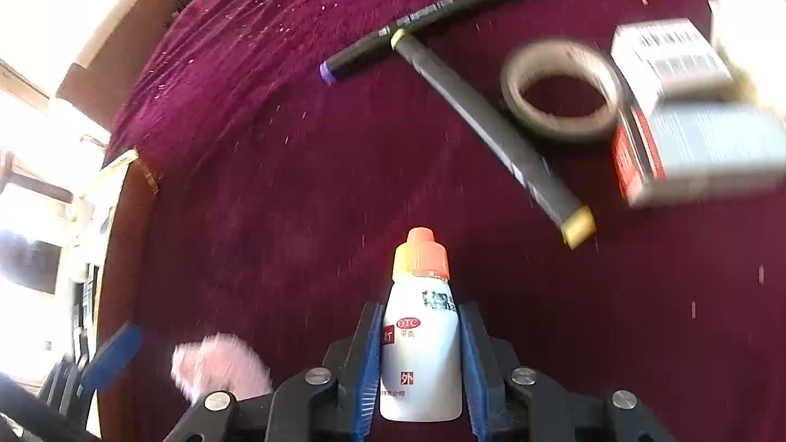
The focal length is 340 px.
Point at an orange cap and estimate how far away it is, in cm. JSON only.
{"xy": [418, 256], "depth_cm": 11.8}
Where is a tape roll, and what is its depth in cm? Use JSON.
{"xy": [533, 62], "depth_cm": 13.7}
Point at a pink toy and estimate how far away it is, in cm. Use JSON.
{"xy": [222, 362], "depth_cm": 13.3}
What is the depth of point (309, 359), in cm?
14.3
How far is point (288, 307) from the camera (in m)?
0.155
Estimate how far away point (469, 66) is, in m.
0.163
